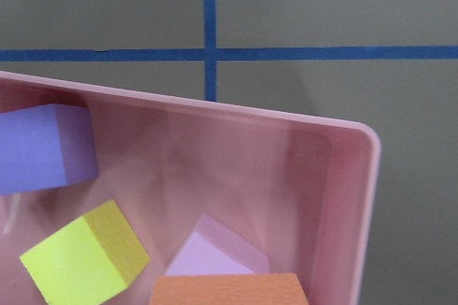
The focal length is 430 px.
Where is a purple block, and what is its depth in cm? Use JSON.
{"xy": [40, 147], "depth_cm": 32.4}
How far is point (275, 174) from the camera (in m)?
0.353
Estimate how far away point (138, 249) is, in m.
0.366
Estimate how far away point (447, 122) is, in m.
0.333
